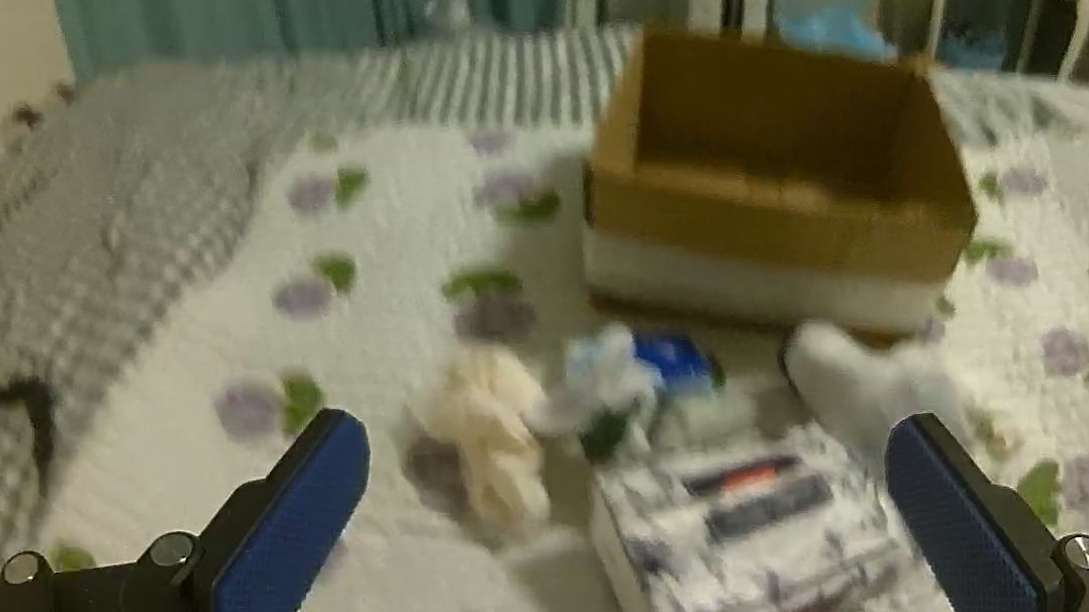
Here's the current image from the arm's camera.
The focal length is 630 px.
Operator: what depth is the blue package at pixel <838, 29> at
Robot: 165.2 cm
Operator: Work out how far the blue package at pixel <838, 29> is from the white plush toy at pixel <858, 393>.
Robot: 161.5 cm
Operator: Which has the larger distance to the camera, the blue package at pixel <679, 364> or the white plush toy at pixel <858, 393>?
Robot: The blue package
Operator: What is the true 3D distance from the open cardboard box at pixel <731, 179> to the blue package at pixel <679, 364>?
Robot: 20.2 cm
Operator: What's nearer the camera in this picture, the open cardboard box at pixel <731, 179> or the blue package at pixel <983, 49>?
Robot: The open cardboard box
